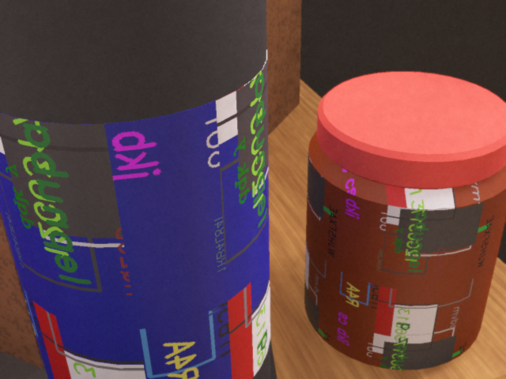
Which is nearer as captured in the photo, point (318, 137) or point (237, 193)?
point (237, 193)

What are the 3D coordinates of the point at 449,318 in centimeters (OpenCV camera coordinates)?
(8.1, 5.3, 27.2)

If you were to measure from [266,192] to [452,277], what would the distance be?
9.4cm

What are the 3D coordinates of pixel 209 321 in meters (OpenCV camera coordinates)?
(-0.014, 0.042, 0.206)

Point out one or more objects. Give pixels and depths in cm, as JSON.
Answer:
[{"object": "jar", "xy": [404, 216], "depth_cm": 24.2}]

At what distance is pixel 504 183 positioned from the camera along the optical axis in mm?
250

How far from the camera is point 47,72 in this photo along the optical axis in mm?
154

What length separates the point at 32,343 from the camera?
290 mm

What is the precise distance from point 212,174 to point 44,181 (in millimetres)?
44

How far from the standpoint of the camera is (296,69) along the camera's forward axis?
1.635 feet

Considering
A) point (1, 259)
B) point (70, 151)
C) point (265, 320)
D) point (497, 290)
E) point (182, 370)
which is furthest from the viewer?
point (497, 290)

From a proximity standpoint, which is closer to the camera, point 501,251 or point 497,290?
point 497,290

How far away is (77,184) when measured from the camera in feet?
0.558

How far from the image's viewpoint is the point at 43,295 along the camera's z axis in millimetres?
202

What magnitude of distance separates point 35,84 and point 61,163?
0.021m

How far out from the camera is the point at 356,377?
0.952ft

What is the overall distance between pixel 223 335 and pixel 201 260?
0.114 feet

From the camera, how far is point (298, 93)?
1.687 feet
